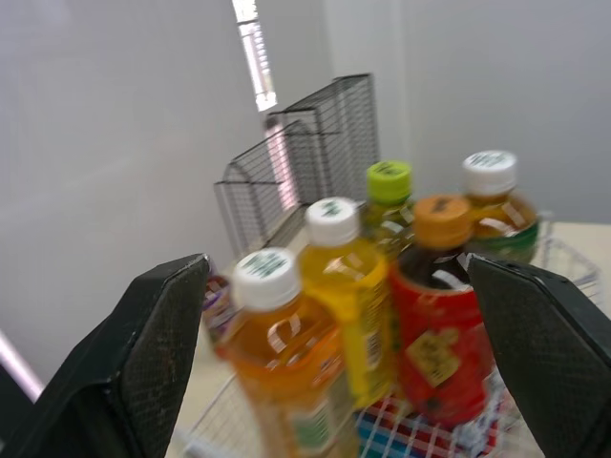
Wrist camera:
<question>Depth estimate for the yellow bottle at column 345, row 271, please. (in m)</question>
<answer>Depth: 0.218 meters.</answer>
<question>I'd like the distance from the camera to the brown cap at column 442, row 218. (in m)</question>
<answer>Approximately 0.195 meters.</answer>
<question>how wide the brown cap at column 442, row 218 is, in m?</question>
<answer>Approximately 0.029 meters.</answer>
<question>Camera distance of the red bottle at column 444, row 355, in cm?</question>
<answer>Approximately 21.7 centimeters.</answer>
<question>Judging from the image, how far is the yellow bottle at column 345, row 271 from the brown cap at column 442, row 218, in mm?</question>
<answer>About 61 millimeters, straight-line.</answer>
